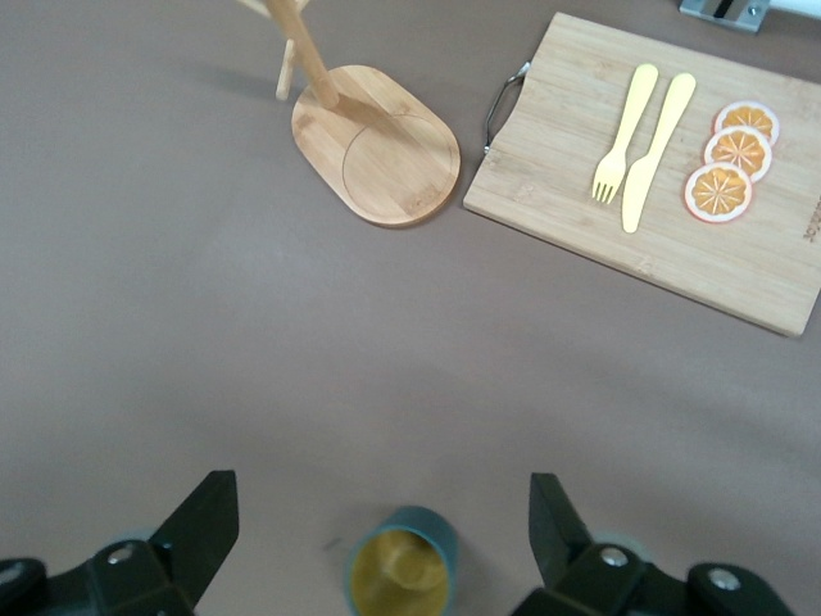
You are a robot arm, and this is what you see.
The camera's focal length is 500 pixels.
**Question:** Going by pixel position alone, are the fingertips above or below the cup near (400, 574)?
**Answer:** above

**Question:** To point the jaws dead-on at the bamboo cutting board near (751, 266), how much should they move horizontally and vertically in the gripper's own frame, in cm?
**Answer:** 31.7 to the right / 8.0 up

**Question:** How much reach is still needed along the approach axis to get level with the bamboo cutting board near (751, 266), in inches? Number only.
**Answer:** 11.6

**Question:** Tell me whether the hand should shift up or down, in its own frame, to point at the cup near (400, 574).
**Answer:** down

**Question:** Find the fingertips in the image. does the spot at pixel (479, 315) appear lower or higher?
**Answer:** higher

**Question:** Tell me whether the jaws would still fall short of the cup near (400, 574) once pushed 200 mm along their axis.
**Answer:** yes

